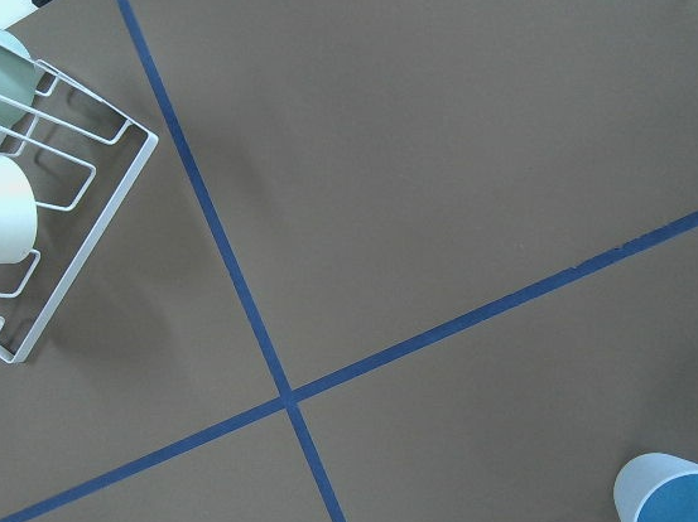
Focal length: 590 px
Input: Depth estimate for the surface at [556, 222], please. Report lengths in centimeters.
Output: Along the camera's viewing axis, the surface at [556, 222] is 42.3 centimeters out.
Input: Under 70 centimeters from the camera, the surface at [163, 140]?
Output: Yes
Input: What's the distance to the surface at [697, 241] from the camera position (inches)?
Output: Seen from the camera, the surface at [697, 241] lies at a depth of 15.9 inches.
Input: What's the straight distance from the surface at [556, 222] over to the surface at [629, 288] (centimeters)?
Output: Measured in 3D, the distance from the surface at [556, 222] to the surface at [629, 288] is 6.8 centimeters.
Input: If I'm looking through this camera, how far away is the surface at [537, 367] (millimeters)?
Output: The depth of the surface at [537, 367] is 417 millimeters.
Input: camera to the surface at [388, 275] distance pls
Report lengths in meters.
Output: In camera coordinates, the surface at [388, 275] has a depth of 0.443 meters.
